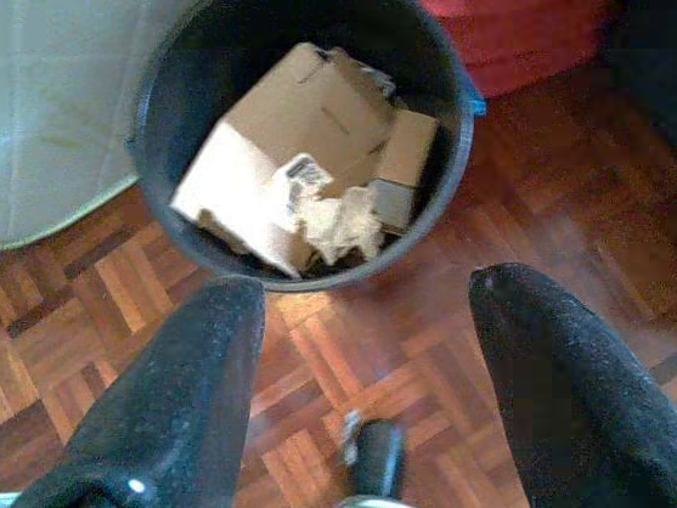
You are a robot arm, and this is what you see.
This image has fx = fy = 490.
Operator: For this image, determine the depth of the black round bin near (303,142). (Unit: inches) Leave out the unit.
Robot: 20.6
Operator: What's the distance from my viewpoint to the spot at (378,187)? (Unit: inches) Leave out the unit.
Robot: 19.3
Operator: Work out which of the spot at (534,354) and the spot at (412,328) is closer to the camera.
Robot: spot at (534,354)
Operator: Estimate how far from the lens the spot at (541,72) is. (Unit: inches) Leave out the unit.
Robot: 26.5
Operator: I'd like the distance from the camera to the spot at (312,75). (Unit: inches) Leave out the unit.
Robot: 19.6
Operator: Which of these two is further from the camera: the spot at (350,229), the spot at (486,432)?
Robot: spot at (486,432)
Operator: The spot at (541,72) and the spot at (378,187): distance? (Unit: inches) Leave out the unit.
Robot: 14.0
